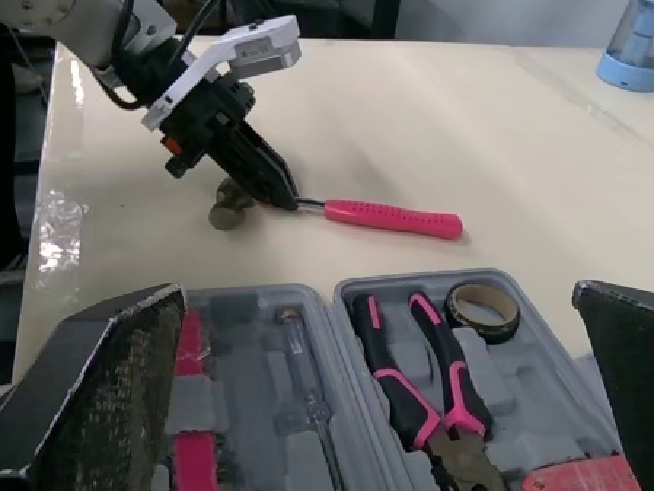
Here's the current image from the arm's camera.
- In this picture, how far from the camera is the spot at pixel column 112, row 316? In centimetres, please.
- Maybe 7.5 cm.
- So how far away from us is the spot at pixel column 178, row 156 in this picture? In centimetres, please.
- Estimated at 38.2 cm.
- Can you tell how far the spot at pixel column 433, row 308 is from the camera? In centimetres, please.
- It's about 32.3 cm away.
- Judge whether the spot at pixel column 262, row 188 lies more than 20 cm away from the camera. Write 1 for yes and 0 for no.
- 1
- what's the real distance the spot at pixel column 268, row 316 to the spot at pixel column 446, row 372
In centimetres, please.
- Estimated: 10.0 cm.
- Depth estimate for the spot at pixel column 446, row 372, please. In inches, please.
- Around 11.3 in.
